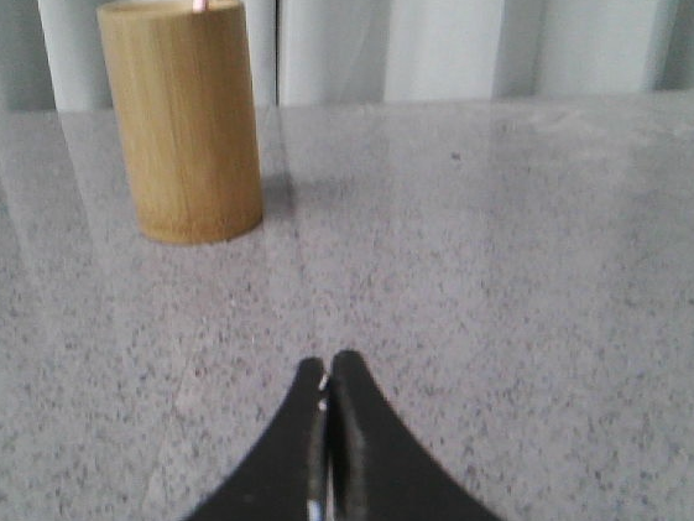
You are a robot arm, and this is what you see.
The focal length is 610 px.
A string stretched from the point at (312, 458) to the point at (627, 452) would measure 17.5 cm.
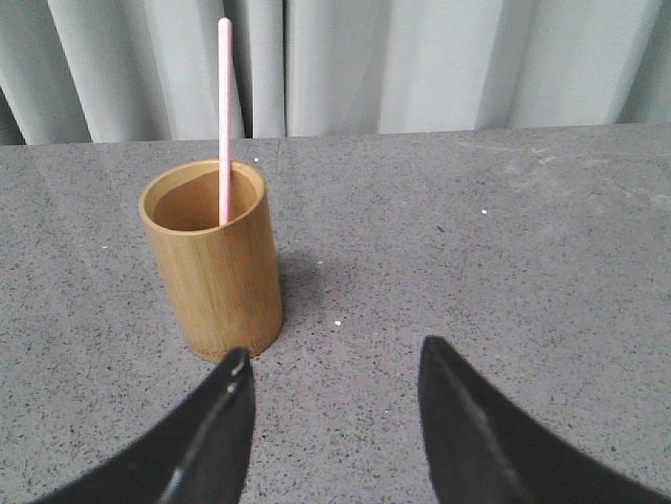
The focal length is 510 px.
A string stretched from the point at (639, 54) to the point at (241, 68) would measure 46.1 cm.
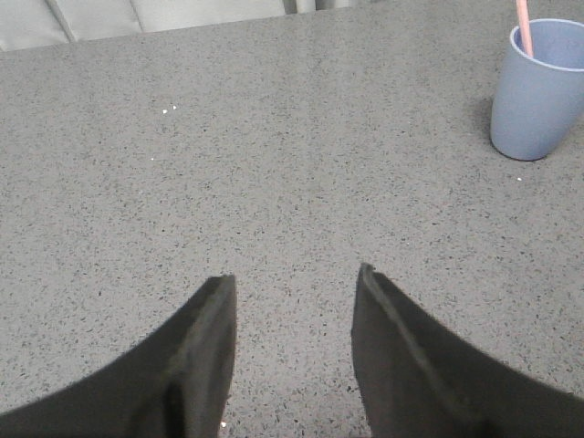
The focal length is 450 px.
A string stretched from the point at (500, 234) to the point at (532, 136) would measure 9.5 cm.
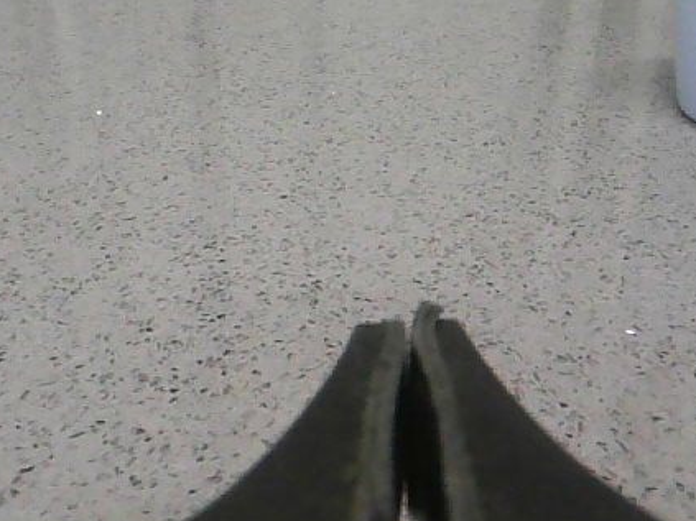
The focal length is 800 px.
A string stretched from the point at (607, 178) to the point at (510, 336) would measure 10.4 cm.
